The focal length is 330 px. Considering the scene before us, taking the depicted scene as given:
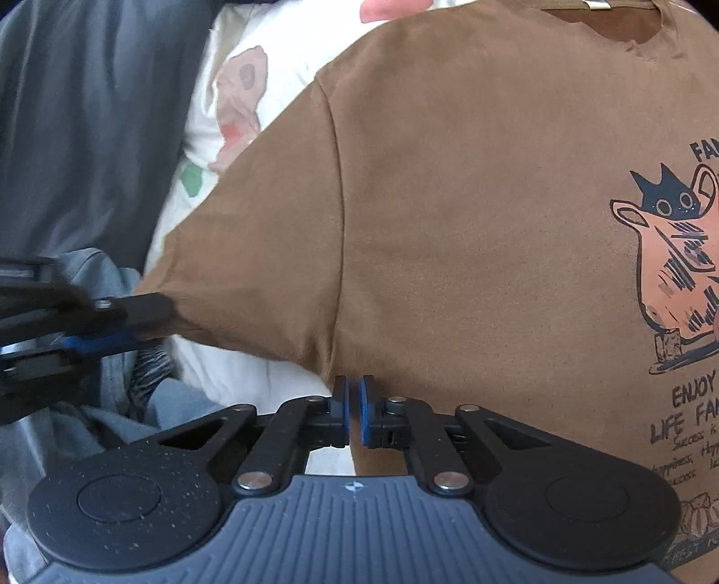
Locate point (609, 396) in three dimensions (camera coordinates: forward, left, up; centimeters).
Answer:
(12.5, -12.2, -4.5)

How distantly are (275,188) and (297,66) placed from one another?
12.7 cm

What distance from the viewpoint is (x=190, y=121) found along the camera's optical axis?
0.29 meters

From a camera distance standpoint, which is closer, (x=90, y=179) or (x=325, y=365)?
(x=325, y=365)

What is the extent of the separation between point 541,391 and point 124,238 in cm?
39.0

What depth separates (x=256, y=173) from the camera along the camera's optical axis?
23.4 cm

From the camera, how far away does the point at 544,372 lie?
0.14 m

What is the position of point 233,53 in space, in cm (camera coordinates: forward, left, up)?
(25.9, 13.6, 26.8)

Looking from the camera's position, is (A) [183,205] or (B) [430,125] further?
(A) [183,205]

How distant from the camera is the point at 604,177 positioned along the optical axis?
5.50 inches

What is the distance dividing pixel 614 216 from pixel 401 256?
0.410 feet

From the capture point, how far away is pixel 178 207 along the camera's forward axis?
302 millimetres

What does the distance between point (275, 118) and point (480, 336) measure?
229mm

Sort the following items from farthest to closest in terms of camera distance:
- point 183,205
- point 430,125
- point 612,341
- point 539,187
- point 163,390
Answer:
point 183,205 → point 163,390 → point 430,125 → point 539,187 → point 612,341

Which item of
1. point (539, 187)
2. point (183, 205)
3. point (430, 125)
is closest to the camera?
point (539, 187)

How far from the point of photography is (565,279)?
5.70 inches

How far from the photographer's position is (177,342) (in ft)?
0.86

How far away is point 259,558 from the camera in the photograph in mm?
37

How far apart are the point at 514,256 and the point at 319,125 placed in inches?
6.30

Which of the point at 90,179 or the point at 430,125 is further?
the point at 90,179

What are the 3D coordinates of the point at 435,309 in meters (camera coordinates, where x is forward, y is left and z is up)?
(0.170, -0.039, -0.002)

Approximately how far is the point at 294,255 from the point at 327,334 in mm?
52

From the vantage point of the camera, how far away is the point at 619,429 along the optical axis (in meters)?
0.12
